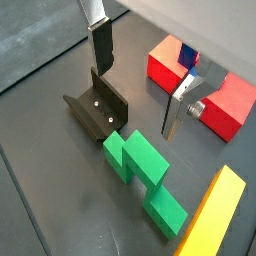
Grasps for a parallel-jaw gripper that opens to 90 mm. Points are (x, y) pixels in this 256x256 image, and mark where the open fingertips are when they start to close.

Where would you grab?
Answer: [[123, 186], [155, 145]]

